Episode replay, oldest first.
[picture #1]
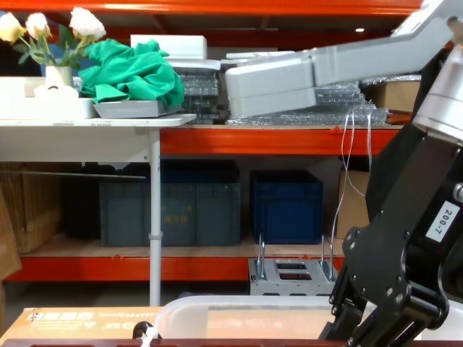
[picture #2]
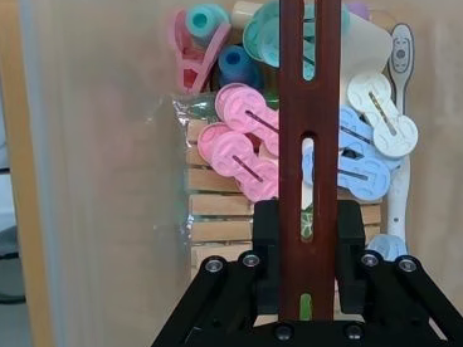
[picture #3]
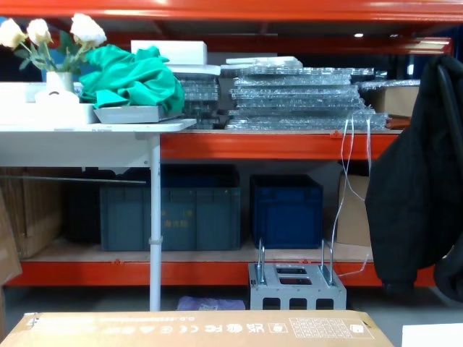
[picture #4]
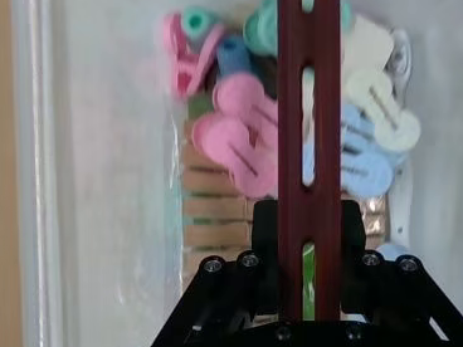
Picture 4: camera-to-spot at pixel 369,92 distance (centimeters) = 29
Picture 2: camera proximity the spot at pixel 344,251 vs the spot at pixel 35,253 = spot at pixel 344,251
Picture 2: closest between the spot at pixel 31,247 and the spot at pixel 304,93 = spot at pixel 304,93
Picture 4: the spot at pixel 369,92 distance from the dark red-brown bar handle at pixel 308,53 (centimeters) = 15
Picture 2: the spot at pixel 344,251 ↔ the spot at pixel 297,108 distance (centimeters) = 5
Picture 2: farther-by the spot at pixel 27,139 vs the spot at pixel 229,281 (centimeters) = 21
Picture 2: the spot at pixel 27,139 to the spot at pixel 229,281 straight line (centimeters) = 26
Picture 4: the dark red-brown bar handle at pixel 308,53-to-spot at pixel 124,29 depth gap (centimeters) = 11
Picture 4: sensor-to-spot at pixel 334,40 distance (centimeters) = 15
